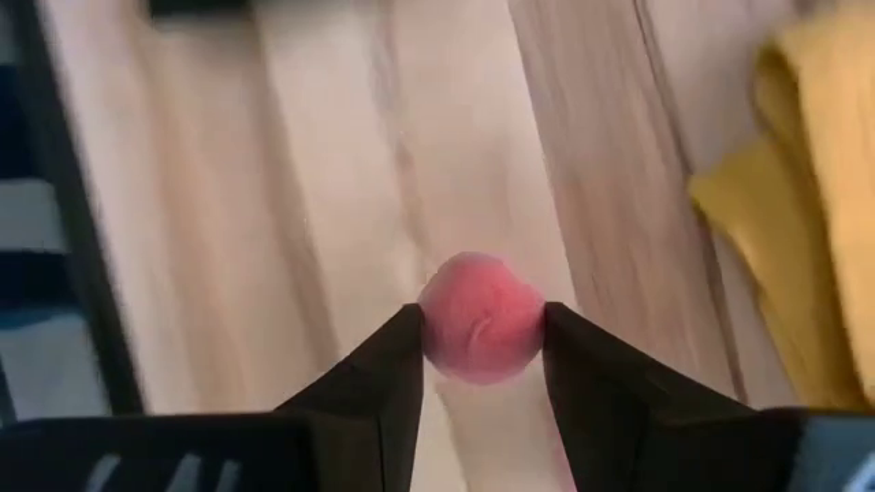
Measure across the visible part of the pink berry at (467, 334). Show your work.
Real span ≈ 2.9 cm
Endpoints: (437, 369), (518, 277)
Span in pixels = √((518 − 437)² + (369 − 277)²) = 123 px
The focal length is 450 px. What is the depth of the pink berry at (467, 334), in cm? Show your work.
Depth = focal length × real span ÷ span in pixels = 450 × 2.9 ÷ 123 = 10.6 cm
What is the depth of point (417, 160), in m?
0.15
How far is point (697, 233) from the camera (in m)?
0.14
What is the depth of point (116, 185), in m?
0.18
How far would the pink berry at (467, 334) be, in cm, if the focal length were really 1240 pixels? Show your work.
Depth = focal length × real span ÷ span in pixels = 1240 × 2.9 ÷ 123 = 29.2 cm
